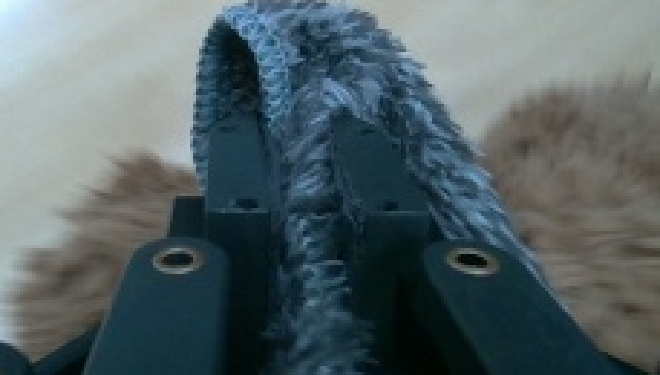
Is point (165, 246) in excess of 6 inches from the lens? no
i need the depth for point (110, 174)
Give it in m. 0.252 metres
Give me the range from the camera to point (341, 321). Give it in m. 0.090 metres
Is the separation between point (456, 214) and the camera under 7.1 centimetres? no
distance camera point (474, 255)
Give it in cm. 8.2 centimetres
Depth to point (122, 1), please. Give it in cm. 30.0 centimetres
